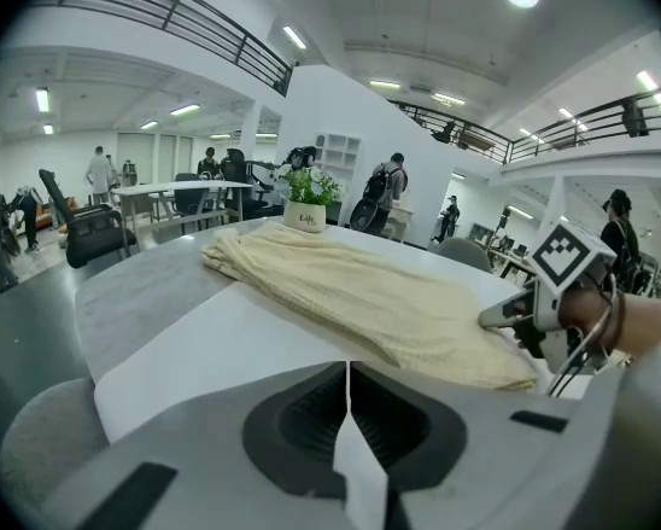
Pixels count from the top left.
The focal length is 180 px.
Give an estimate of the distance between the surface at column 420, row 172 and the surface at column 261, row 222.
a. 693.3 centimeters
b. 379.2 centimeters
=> b
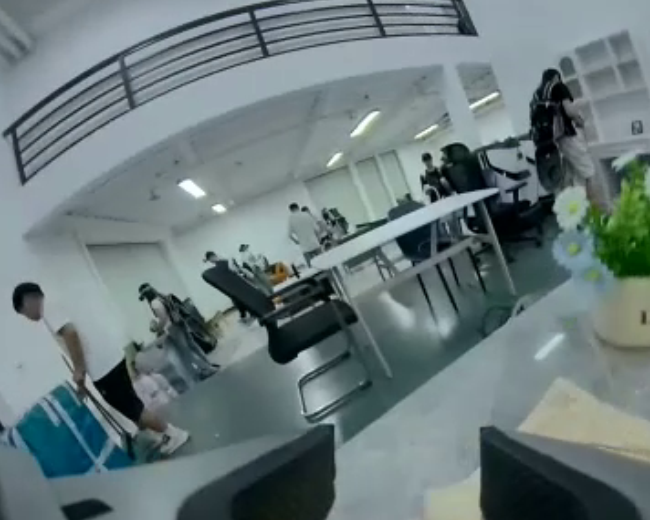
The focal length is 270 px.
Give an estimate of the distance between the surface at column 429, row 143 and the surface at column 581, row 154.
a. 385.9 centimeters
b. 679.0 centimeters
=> a
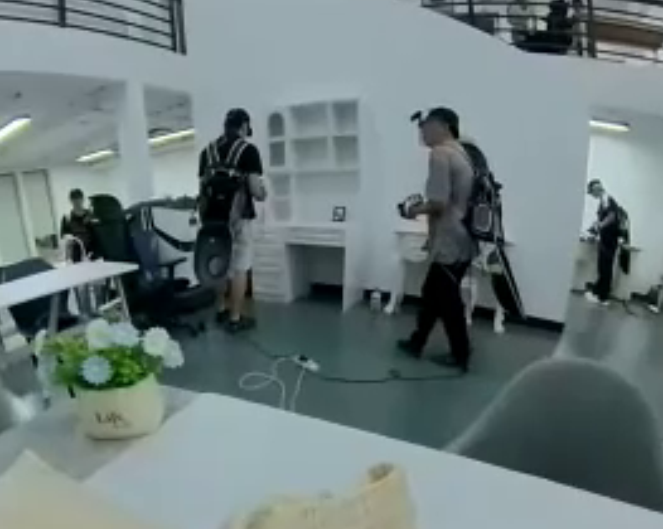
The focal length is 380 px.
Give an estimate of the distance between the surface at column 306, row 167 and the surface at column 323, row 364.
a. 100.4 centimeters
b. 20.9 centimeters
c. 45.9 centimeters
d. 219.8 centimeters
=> d
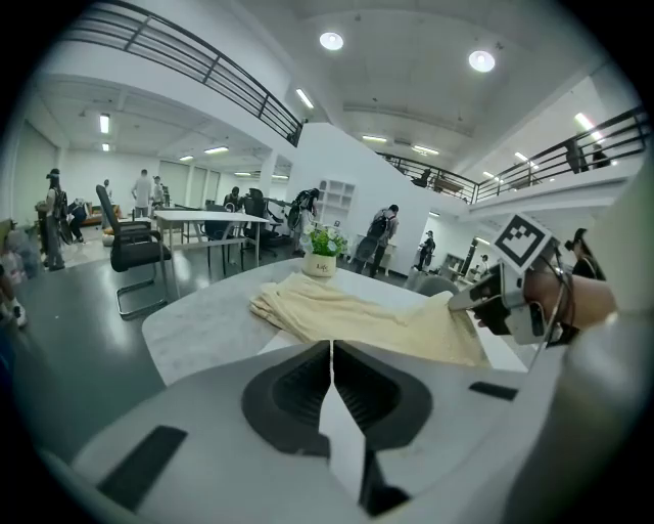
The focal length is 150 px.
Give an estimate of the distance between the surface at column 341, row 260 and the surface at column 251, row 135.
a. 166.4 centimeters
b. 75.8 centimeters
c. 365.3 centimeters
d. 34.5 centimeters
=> c
